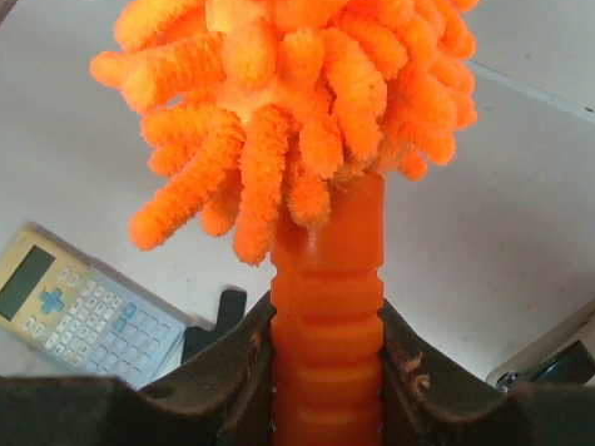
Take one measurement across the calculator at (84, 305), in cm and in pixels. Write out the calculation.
Real size ≈ 8.2 cm
Opposite edges: (50, 361), (107, 269)
Size in pixels = √((107 − 50)² + (361 − 269)²) = 108 px
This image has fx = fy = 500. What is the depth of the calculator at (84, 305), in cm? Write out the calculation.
Depth = focal length × real size ÷ size in pixels = 500 × 8.2 ÷ 108 = 38.0 cm
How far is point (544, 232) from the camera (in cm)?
43.0
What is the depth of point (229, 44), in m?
0.081
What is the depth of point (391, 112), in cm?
9.5
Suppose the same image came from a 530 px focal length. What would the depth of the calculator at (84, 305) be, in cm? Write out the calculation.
Depth = focal length × real size ÷ size in pixels = 530 × 8.2 ÷ 108 = 40.2 cm
